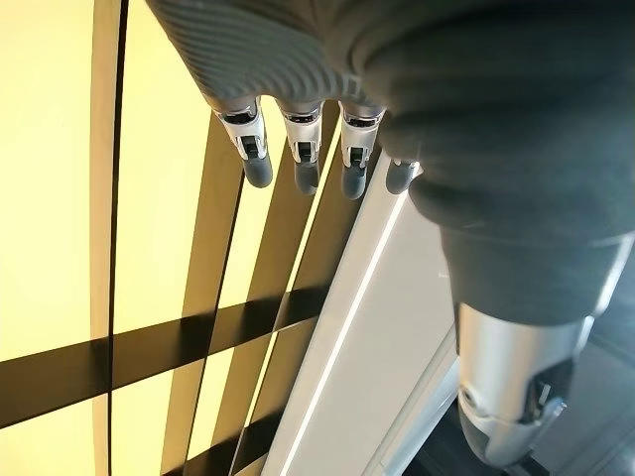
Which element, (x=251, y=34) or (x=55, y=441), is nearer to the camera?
(x=251, y=34)

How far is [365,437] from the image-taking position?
0.969 meters

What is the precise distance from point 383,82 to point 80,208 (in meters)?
0.612

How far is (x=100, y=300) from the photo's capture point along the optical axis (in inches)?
22.23

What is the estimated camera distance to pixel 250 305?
90.1 cm

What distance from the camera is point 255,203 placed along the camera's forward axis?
773mm

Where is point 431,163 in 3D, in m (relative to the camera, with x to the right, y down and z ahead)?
(0.022, -0.019, 0.065)

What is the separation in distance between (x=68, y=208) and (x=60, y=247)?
0.071m

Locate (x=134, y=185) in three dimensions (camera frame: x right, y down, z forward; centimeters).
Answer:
(-33.7, -12.4, 55.3)

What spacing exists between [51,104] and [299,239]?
0.559m

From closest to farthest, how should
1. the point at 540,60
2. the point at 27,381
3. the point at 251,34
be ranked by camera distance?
the point at 540,60, the point at 251,34, the point at 27,381

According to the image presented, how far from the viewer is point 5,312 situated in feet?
1.679

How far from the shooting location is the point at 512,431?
8.4 centimetres

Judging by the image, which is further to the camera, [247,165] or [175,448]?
[175,448]

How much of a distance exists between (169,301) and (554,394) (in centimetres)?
78.2

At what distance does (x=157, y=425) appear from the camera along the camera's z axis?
0.905 metres

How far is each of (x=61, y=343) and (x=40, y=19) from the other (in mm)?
537

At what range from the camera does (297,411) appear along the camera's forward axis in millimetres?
1153

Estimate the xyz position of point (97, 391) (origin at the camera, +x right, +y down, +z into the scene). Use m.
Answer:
(-0.411, 0.246, 0.564)

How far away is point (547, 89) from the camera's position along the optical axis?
49 mm

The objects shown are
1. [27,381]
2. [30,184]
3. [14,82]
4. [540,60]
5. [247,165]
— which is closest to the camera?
[540,60]

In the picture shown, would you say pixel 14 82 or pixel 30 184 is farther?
pixel 30 184

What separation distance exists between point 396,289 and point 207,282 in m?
0.479
